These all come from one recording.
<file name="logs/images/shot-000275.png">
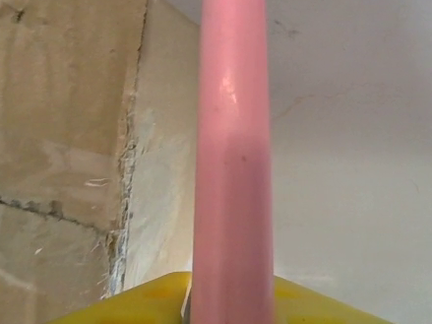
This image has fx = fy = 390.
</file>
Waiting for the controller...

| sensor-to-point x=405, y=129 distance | 9.5 inches |
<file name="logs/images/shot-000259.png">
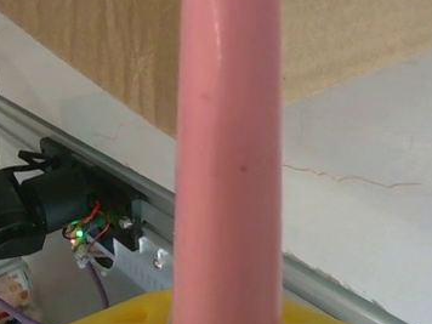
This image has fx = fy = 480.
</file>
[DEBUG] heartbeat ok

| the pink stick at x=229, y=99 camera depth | 2.2 inches |
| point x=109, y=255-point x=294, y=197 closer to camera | Point x=294, y=197 |
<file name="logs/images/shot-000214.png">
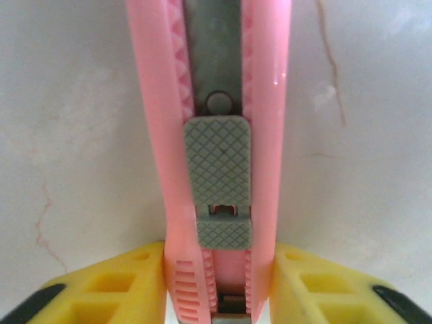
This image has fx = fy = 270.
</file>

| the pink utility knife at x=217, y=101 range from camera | 2.2 inches |
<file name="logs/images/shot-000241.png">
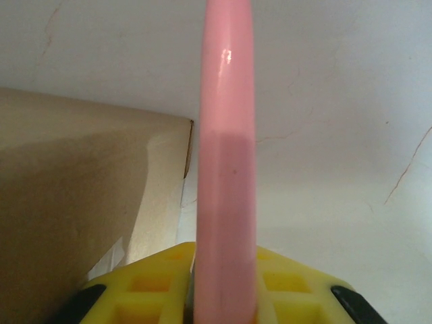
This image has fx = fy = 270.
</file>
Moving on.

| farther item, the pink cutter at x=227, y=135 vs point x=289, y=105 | Point x=289, y=105 |
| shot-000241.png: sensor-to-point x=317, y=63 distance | 6.9 inches |
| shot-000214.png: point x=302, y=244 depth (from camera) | 3.5 inches |
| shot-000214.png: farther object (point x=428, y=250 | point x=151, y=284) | Point x=428, y=250 |
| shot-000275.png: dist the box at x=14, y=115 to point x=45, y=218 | 1.2 inches |
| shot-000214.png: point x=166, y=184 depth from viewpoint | 2.5 inches |
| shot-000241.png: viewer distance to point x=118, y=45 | 7.2 inches |
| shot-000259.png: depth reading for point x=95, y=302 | 24.8 inches |
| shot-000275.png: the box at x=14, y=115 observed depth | 4.1 inches |
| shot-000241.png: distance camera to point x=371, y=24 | 6.6 inches |
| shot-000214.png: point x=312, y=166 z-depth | 2.8 inches |
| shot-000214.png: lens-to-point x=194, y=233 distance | 2.7 inches |
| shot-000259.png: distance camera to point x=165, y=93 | 4.0 inches |
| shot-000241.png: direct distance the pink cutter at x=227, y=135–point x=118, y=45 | 6.4 inches |
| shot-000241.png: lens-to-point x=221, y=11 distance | 2.3 inches |
